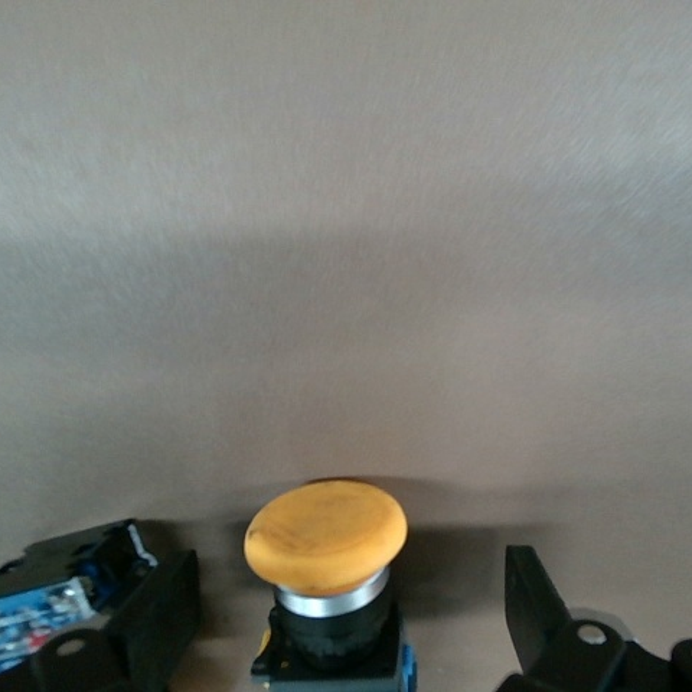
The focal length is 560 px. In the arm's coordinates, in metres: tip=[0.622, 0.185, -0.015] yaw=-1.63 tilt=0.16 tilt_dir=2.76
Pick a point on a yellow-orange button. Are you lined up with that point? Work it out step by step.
Yellow-orange button: at (326, 537)
Going straight down, the gripper lands at: (354, 563)
Error right in the picture ≈ -0.002 m
Error up in the picture ≈ 0.027 m
Picture right, in the arm's axes = (cos(yaw), sin(yaw)) = (cos(-1.63), sin(-1.63)) = (-0.059, -0.998)
Picture up, in the arm's axes = (-sin(yaw), cos(yaw)) = (0.998, -0.059)
Move = error right · picture right + error up · picture up = -0.002 · (-0.059, -0.998) + 0.027 · (0.998, -0.059) = (0.027, 0.000) m
New position = tip + move = (0.622, 0.185) + (0.027, 0.000) = (0.649, 0.185) m
Length of the move = √(0.027² + 0.000²) = 0.027 m
Lined up (within 0.02 m)? 0.027 ≥ 0.02, so no
